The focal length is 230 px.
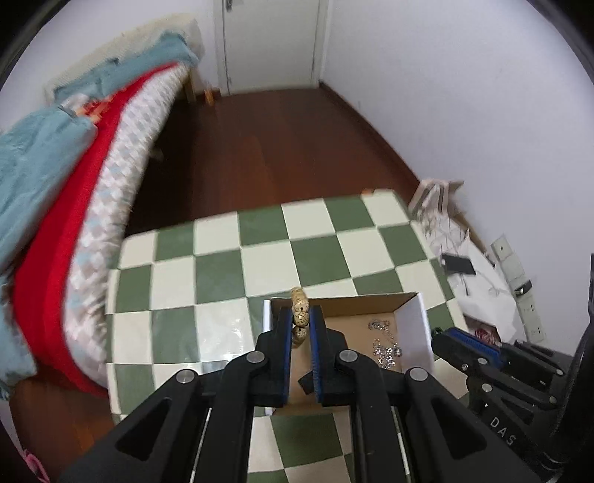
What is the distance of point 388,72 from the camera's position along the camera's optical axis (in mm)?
933

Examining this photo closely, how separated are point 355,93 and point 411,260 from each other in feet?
5.090

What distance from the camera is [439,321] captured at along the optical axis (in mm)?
297

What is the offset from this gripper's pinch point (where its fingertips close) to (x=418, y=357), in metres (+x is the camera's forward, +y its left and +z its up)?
(0.092, -0.142, -0.090)

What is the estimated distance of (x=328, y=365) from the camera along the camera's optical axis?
7.7 centimetres

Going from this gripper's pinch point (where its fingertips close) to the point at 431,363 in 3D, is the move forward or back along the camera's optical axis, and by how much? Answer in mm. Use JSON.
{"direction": "forward", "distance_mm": 69}

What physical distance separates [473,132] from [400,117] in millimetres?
505

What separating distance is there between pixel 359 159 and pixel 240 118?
0.899 m

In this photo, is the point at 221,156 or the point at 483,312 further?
the point at 221,156

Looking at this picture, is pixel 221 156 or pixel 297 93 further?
pixel 297 93

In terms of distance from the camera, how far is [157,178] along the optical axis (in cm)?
104.2

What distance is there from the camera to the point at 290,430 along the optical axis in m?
0.216

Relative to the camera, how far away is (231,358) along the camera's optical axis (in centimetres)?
25.9

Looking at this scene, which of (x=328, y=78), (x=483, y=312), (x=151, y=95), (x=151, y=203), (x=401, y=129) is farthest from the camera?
(x=328, y=78)

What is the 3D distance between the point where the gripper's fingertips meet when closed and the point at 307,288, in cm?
18.7

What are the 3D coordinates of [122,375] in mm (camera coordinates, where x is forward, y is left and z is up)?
(219, 257, -180)

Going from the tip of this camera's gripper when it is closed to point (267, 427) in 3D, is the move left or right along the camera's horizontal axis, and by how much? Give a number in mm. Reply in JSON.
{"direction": "left", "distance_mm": 39}

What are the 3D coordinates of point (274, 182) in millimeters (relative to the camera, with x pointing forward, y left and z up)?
(1053, 118, 334)

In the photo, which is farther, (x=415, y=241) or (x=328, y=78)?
(x=328, y=78)

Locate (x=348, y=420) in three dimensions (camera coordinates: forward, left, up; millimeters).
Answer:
(225, -62, -211)

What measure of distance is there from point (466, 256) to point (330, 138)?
104.3 cm

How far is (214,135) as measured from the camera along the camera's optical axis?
4.148 ft

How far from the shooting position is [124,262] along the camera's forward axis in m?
0.311

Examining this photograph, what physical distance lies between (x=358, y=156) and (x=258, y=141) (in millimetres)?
597

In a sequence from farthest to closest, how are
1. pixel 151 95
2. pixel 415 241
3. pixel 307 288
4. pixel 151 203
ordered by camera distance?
pixel 151 203 > pixel 151 95 > pixel 415 241 > pixel 307 288

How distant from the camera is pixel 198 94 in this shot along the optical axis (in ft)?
5.066

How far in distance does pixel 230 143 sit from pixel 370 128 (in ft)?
2.987
